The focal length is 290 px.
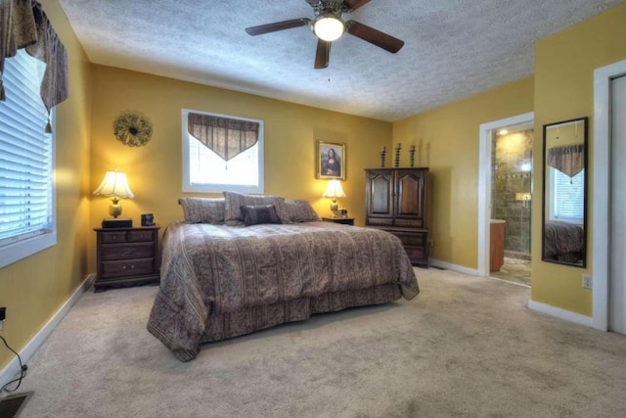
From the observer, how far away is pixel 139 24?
263cm

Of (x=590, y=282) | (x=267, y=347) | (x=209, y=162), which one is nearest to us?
(x=267, y=347)

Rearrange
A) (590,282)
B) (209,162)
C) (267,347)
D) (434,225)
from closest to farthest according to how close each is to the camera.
(267,347) < (590,282) < (209,162) < (434,225)

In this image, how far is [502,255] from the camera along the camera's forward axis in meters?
4.44

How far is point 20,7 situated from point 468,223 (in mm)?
4868

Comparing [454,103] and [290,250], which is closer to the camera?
[290,250]

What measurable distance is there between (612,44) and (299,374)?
3.41 meters

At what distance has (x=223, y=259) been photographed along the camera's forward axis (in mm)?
2037

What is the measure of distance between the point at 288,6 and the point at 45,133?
211cm

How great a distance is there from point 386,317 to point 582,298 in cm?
165

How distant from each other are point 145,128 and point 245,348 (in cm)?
309

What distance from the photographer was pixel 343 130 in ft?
17.1

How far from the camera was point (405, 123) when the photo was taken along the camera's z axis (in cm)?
541

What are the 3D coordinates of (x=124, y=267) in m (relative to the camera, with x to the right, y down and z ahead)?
(-2.09, 0.65, 3.19)

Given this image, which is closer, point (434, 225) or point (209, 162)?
point (209, 162)

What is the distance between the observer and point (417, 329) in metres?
2.26

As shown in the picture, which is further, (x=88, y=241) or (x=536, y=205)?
(x=88, y=241)

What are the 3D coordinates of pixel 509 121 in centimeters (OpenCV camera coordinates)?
(251, -112, 369)

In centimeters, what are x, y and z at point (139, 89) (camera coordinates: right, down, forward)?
(-219, -151, 363)

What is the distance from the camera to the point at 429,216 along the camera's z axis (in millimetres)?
4902

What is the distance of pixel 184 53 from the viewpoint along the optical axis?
3129mm

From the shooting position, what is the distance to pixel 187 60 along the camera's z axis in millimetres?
3283

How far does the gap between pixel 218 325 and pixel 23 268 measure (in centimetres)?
123
